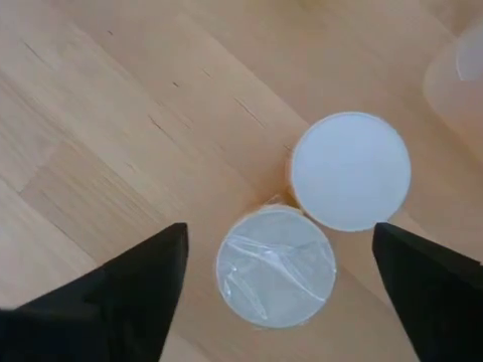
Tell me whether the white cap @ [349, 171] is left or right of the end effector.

That's right.

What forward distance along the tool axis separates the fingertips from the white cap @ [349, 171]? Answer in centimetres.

Roughly 1.5 centimetres.

